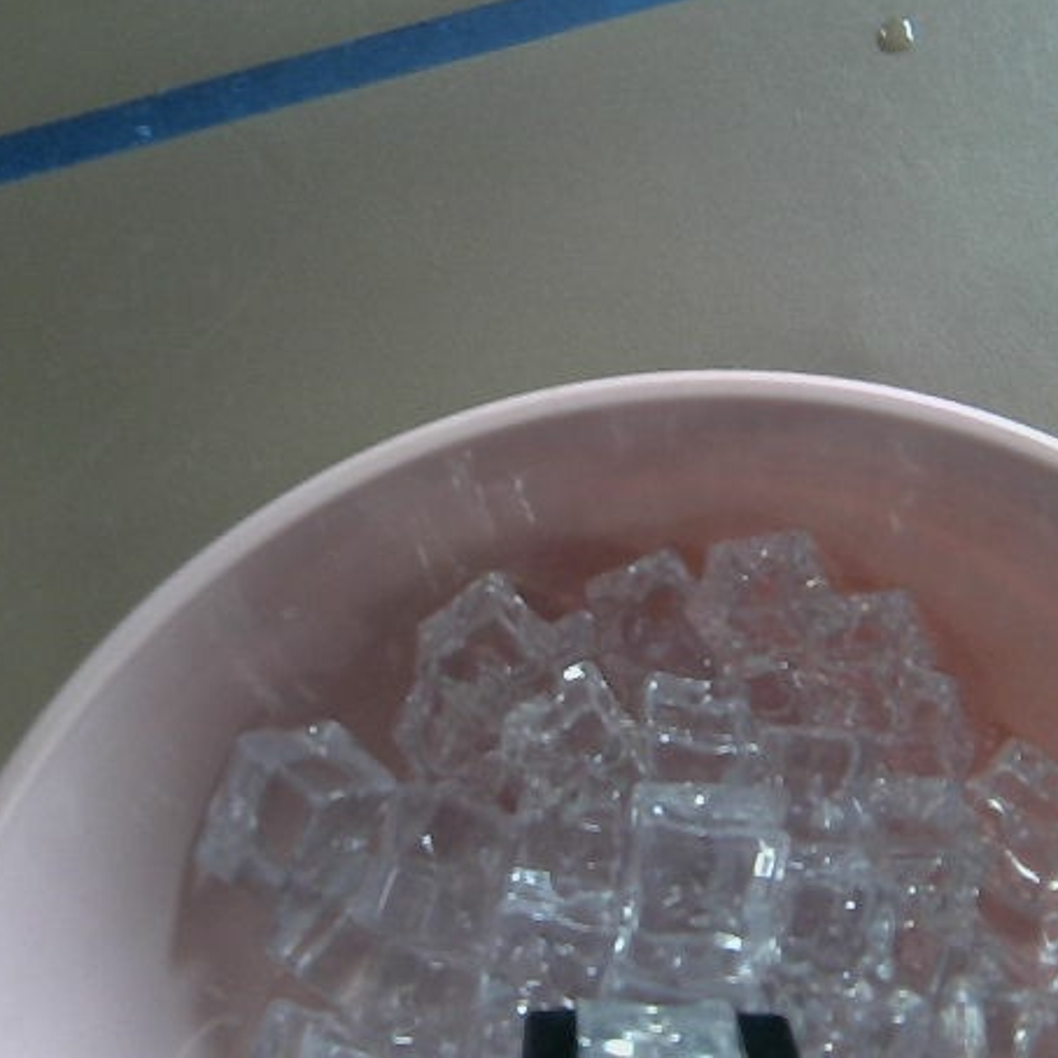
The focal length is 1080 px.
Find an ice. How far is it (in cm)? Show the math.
Pixel: (614, 1021)
Edges: (579, 1028), (737, 1028)
Size in the image = 737 - 579 = 158 px
Real size ~ 2.0 cm
Depth = focal length * real size / size in the image = 1080 * 2.0 / 158 = 13.7 cm
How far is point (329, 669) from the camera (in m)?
0.180
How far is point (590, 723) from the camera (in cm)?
18.7
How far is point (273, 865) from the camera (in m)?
0.182
